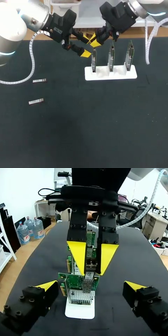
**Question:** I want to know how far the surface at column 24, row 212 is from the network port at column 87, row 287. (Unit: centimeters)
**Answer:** Close to 256.6 cm.

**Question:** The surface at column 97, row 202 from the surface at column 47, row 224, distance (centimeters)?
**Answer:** Estimated: 256.4 cm.

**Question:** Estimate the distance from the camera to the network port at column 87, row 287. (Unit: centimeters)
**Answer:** Around 14.2 cm.

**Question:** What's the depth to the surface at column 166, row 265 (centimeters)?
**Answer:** It's about 127.6 cm away.

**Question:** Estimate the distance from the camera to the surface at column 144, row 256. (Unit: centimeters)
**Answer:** 39.3 cm, roughly.

